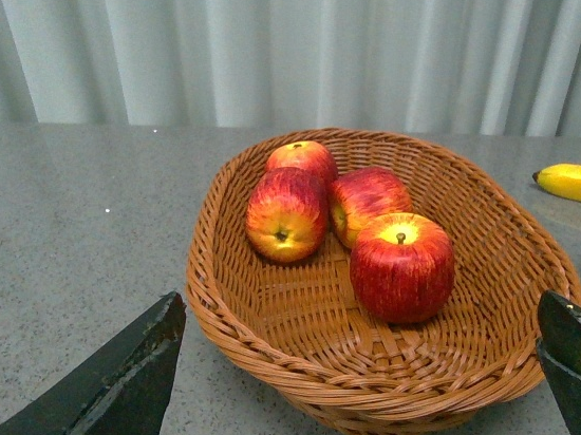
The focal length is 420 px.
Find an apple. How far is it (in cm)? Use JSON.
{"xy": [403, 257], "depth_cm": 24.7}
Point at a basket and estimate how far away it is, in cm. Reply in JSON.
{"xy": [378, 382], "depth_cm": 17.9}
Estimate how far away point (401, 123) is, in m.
0.679
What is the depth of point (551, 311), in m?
0.092
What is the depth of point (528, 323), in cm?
24.3
